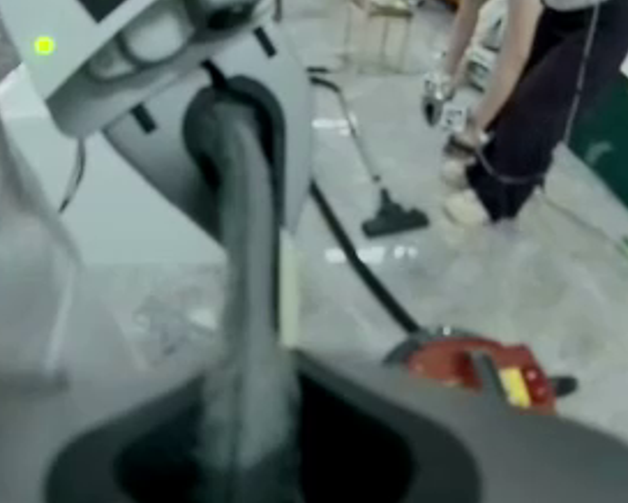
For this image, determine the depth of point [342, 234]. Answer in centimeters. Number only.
122.5

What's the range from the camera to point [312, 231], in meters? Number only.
1.242

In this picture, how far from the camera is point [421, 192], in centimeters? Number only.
143.1

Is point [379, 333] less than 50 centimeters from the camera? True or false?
False.

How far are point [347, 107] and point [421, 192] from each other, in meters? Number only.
0.752

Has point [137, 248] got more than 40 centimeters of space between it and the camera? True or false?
True.

